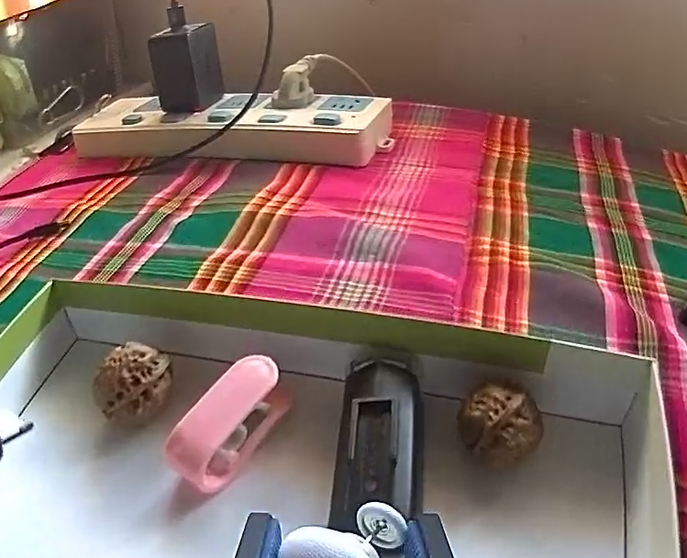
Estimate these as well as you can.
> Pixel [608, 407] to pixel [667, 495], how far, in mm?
56 millimeters
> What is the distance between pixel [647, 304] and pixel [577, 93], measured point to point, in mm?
295 millimeters
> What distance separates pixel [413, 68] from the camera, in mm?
517 millimeters
